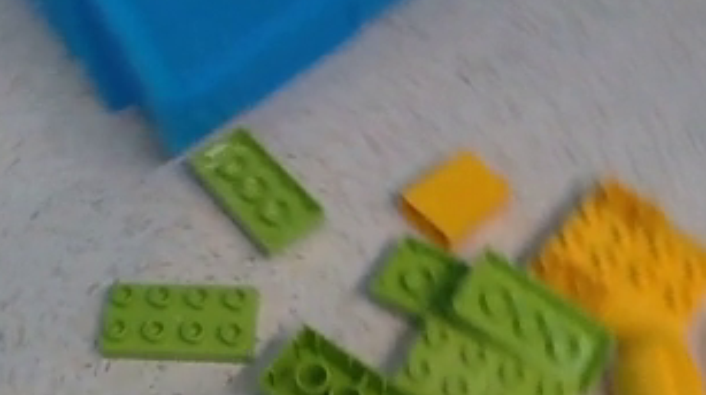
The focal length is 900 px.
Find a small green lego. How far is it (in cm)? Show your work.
Position in the image: (244, 180)
Edge pixels: (232, 214), (281, 165)
Span in the image = √((281 - 232)² + (214 - 165)²) = 69 px
Real span ≈ 3.3 cm
Depth = focal length × real span / span in the image = 900 × 3.3 / 69 = 43.0 cm
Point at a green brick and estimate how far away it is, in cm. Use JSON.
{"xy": [320, 386], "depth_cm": 34.3}
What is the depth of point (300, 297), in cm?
38.7
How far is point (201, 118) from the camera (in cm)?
39.9
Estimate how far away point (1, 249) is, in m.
0.41
